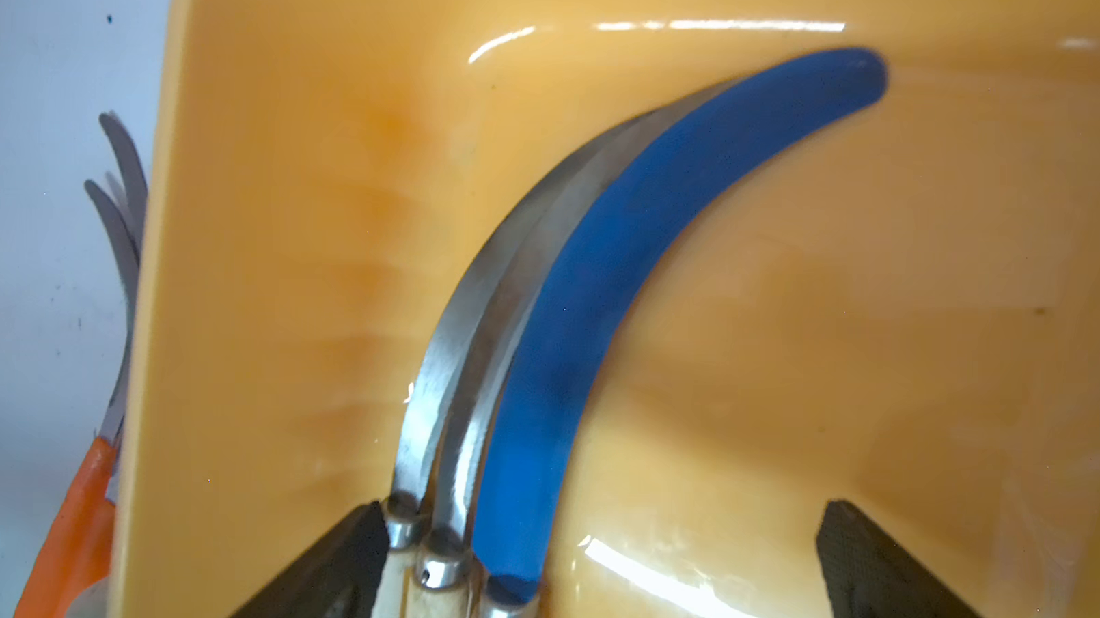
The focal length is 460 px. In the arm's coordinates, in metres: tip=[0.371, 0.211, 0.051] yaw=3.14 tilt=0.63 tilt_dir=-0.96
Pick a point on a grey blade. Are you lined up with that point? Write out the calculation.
Grey blade: at (475, 395)
Spot straight below the gripper: (659, 470)
Error right in the image ≈ -0.053 m
Error up in the image ≈ 0.017 m
Image right, in the arm's axes = (cos(yaw), sin(yaw)) = (cos(3.14), sin(3.14)) = (-1.000, 0.002)
Image up, in the arm's axes = (-sin(yaw), cos(yaw)) = (-0.002, -1.000)
Move = error right × image right + error up × image up = -0.053 × (-1.000, 0.002) + 0.017 × (-0.002, -1.000) = (0.053, -0.017) m
Goal = tip + move = (0.371, 0.211) + (0.053, -0.017) = (0.424, 0.194) m
Distance to move = √(0.053² + (-0.017)²) = 0.056 m
Lined up (within 0.02 m)? 0.056 ≥ 0.02, so no
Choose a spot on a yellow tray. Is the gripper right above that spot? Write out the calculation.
Yellow tray: at (963, 326)
Spot straight below the gripper: (659, 470)
Error right in the image ≈ 0.070 m
Error up in the image ≈ 0.040 m
Image right, in the arm's axes = (cos(yaw), sin(yaw)) = (cos(3.14), sin(3.14)) = (-1.000, 0.002)
Image up, in the arm's axes = (-sin(yaw), cos(yaw)) = (-0.002, -1.000)
Move = error right × image right + error up × image up = 0.070 × (-1.000, 0.002) + 0.040 × (-0.002, -1.000) = (-0.070, -0.040) m
Goal = tip + move = (0.371, 0.211) + (-0.070, -0.040) = (0.301, 0.171) m
Distance to move = √((-0.070)² + (-0.040)²) = 0.081 m
Lined up (within 0.02 m)? 0.081 ≥ 0.02, so no
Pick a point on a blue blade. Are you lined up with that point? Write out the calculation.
Blue blade: at (799, 95)
Spot straight below the gripper: (659, 470)
Error right in the image ≈ 0.037 m
Error up in the image ≈ 0.090 m
Image right, in the arm's axes = (cos(yaw), sin(yaw)) = (cos(3.14), sin(3.14)) = (-1.000, 0.002)
Image up, in the arm's axes = (-sin(yaw), cos(yaw)) = (-0.002, -1.000)
Move = error right × image right + error up × image up = 0.037 × (-1.000, 0.002) + 0.090 × (-0.002, -1.000) = (-0.037, -0.090) m
Goal = tip + move = (0.371, 0.211) + (-0.037, -0.090) = (0.334, 0.121) m
Distance to move = √((-0.037)² + (-0.090)²) = 0.097 m
Lined up (within 0.02 m)? 0.097 ≥ 0.02, so no
